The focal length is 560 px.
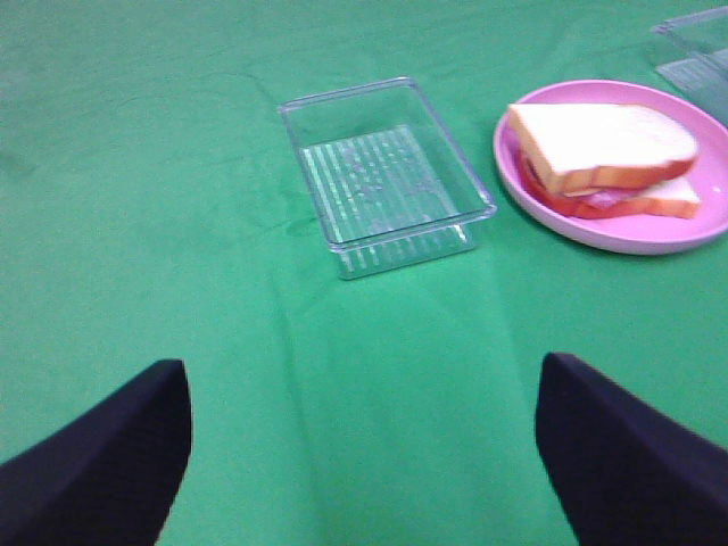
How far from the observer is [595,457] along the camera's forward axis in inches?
3.79

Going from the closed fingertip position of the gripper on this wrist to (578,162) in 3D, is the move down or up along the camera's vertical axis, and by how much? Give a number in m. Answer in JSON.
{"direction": "up", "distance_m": 0.100}

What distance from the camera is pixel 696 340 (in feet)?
1.321

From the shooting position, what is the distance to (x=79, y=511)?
0.076 m

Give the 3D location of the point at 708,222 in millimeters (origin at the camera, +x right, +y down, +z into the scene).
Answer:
(280, -21, 459)

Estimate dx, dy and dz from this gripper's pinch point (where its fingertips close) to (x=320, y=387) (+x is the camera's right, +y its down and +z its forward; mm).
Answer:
(-29, 64, 267)

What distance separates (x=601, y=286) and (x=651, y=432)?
1.237 ft

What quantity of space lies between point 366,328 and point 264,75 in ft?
1.181

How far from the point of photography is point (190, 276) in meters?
0.454

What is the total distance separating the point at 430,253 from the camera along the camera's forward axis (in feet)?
1.471

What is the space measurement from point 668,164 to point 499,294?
17.0 centimetres

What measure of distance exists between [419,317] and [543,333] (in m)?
0.090

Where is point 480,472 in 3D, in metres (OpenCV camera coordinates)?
(0.073, 0.138, 0.348)

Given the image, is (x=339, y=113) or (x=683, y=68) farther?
(x=683, y=68)

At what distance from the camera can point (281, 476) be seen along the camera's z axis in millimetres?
350

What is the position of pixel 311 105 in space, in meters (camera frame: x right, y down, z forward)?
(-0.048, -0.135, 0.532)

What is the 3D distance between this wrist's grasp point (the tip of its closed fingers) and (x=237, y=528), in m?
0.260

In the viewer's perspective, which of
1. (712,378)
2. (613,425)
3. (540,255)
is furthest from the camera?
(540,255)

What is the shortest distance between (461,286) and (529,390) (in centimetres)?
9.5

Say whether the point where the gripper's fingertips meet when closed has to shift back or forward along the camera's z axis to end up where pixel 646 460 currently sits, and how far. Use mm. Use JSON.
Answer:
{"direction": "back", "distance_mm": 40}

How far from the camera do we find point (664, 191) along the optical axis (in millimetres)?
464

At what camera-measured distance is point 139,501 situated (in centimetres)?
9.6

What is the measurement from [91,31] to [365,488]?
66.1 cm

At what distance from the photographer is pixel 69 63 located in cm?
67.0

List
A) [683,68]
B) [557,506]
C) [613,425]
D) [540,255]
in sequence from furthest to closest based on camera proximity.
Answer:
[683,68] → [540,255] → [557,506] → [613,425]

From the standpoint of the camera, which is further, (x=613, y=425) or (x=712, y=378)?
(x=712, y=378)

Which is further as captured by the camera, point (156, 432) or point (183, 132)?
point (183, 132)
